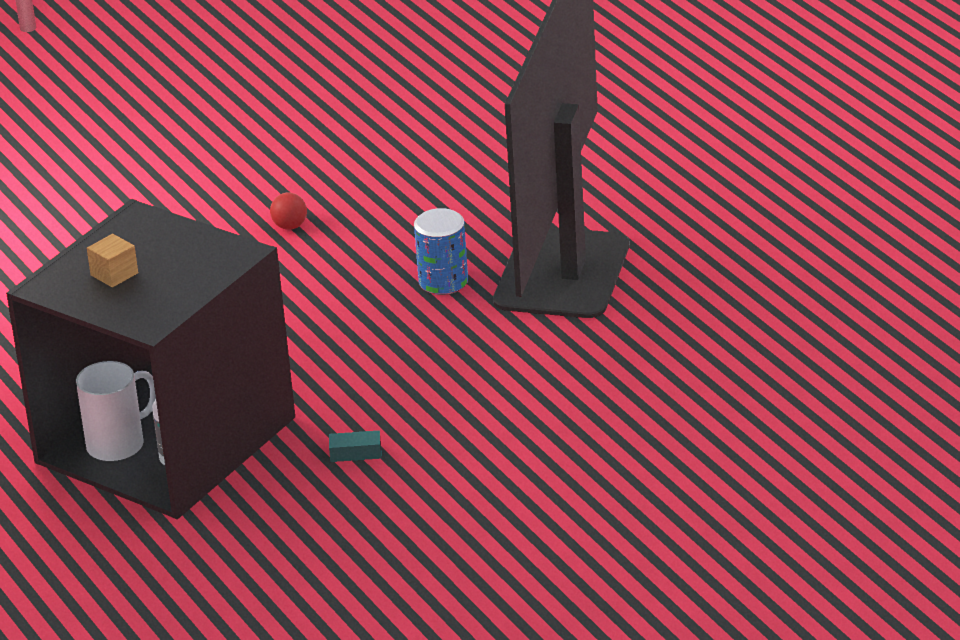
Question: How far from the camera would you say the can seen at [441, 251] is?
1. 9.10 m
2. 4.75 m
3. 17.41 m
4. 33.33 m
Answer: 2. 4.75 m

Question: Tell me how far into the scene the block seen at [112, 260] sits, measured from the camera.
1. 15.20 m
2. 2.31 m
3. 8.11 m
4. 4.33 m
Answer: 4. 4.33 m

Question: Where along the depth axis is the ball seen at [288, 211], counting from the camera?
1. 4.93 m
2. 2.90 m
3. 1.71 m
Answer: 1. 4.93 m

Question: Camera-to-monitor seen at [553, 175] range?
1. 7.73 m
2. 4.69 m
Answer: 2. 4.69 m

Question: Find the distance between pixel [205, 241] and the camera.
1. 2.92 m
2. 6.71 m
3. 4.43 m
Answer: 3. 4.43 m

